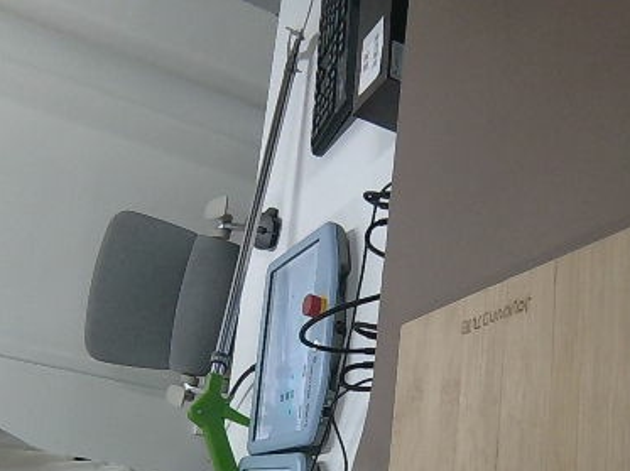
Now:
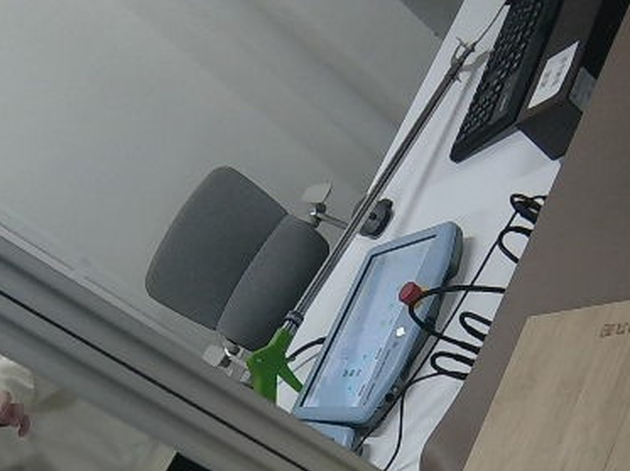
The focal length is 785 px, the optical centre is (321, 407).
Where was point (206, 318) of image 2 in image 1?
[156, 360]
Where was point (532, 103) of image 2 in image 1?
[361, 90]
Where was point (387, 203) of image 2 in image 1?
[272, 212]
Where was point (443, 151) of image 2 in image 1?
[305, 146]
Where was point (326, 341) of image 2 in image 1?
[257, 368]
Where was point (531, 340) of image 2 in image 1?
[409, 348]
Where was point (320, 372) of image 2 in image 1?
[260, 401]
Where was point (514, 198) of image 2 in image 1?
[367, 195]
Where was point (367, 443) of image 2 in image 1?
[320, 460]
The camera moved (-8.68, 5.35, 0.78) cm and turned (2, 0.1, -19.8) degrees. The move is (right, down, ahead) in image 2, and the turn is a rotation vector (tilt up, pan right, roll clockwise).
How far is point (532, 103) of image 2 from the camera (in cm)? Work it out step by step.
In image 1: (361, 90)
Lens distortion: small
With the camera's turn undone = (361, 90) rotated by (-2, -0.1, 19.8) degrees = (458, 152)
Parallax in x = 458 − 532 = -74 px
Pixels from centre = 458 − 321 = 137 px
Depth = (focal length × move right − pixels from centre × move ahead) / parallax = (785 × (-8.68) − 137 × 0.78) / (-74) = (-6813.8 − 106.86) / (-74) = -6920.66 / (-74) = 93.5 cm
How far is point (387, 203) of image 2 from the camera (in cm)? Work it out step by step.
In image 1: (272, 212)
Lens distortion: small
With the camera's turn undone = (272, 212) rotated by (-2, -0.1, 19.8) degrees = (335, 235)
Parallax in x = 335 − 387 = -52 px
Pixels from centre = 335 − 321 = 14 px
Depth = (focal length × move right − pixels from centre × move ahead) / parallax = (785 × (-8.68) − 14 × 0.78) / (-52) = (-6813.8 − 10.92) / (-52) = -6824.72 / (-52) = 131.2 cm
